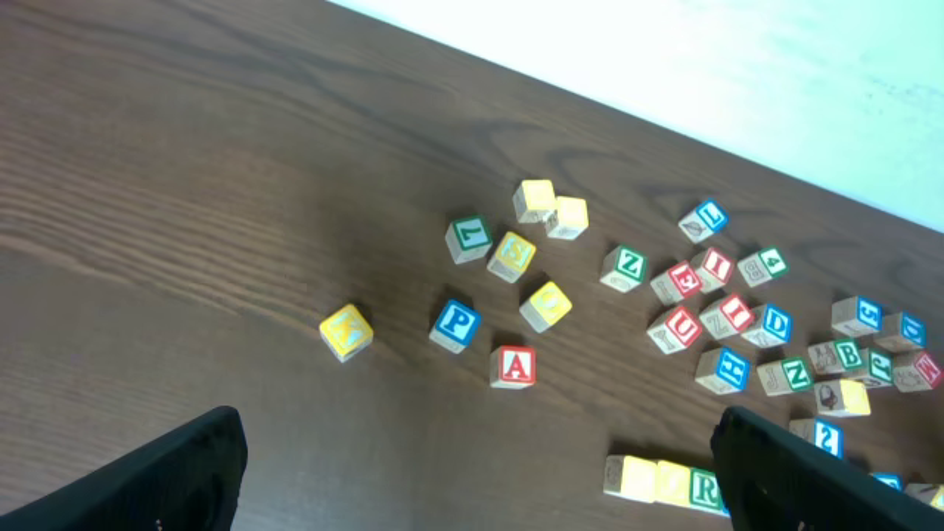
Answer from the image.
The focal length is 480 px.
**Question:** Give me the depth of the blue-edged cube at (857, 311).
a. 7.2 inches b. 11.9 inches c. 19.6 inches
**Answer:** c

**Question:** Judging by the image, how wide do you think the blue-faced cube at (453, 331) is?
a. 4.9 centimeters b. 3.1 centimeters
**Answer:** b

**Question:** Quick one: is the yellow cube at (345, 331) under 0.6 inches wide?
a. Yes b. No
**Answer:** b

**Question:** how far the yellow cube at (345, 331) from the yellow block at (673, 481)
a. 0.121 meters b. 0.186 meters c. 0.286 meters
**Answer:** c

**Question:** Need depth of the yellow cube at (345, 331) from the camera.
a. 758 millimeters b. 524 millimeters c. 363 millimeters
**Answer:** c

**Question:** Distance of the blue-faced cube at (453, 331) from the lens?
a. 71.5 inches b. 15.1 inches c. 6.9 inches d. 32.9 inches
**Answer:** b

